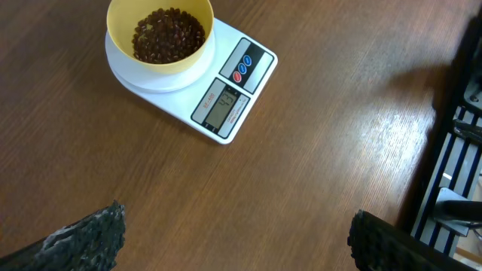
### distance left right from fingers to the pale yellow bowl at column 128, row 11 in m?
left 0.139 metres

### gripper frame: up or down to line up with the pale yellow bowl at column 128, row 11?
up

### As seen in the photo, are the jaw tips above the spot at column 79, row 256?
yes

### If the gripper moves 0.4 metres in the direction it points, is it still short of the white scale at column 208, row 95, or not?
no

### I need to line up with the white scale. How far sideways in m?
left 0.044 metres

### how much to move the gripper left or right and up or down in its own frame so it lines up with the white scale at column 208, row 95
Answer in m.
left 0.044 metres, down 0.023 metres

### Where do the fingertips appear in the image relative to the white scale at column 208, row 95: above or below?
below

